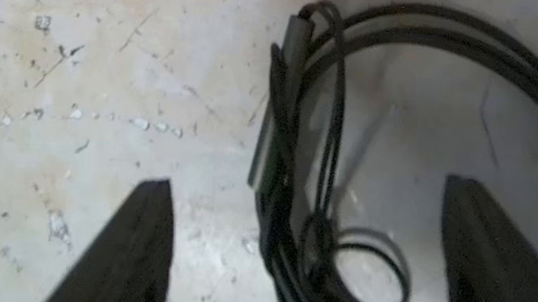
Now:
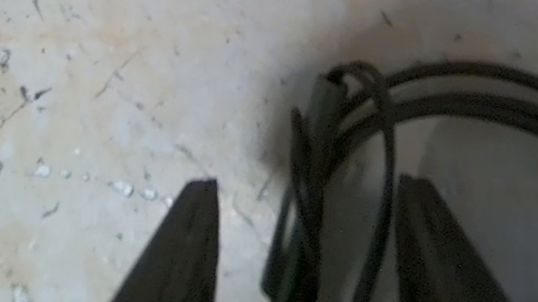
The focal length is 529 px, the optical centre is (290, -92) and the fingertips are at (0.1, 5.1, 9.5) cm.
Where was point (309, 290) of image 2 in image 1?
[287, 190]
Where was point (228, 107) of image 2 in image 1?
[225, 52]
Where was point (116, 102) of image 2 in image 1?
[136, 54]
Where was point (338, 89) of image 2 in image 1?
[307, 24]
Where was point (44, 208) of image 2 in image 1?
[77, 145]
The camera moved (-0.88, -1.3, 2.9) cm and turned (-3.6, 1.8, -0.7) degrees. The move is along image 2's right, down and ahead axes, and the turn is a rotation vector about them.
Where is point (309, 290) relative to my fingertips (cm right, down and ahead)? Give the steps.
In image 1: (287, 190)
Lens distortion: small
Without the rotation = (287, 190) rotated by (3.6, -1.8, 0.7) degrees = (268, 149)
Shift in y = 149 − 290 = -141 px
Pixels from centre = 149 − (-92) = 241 px
Depth = (focal length × move down − pixels from centre × move ahead) / shift = (529 × (-1.3) − 241 × 2.9) / (-141) = (-687.7 − 698.9) / (-141) = -1386.6 / (-141) = 9.8 cm
Right of the camera ≈ 0.4 cm
Down from the camera ≈ 6.7 cm
Offset = (right, down, depth) − fingertips = (0.4, 6.7, 9.8) − (0.1, 5.1, 9.5) = (0.3, 1.6, 0.3) cm
Between the fingers? maybe
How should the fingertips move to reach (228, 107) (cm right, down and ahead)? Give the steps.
In image 1: (225, 52)
Lens distortion: small
Without the rotation = (225, 52) rotated by (3.6, -1.8, 0.7) degrees = (208, 17)
Shift in y = 17 − 107 = -90 px
Pixels from centre = 17 − (-92) = 109 px
Depth = (focal length × move down − pixels from centre × move ahead) / shift = (529 × (-1.3) − 109 × 2.9) / (-90) = (-687.7 − 316.1) / (-90) = -1003.8 / (-90) = 11.2 cm
Right of the camera ≈ -1.3 cm
Down from the camera ≈ 3.9 cm
Offset = (right, down, depth) − fingertips = (-1.3, 3.9, 11.2) − (0.1, 5.1, 9.5) = (-1.4, -1.2, 1.7) cm
Between the fingers? no
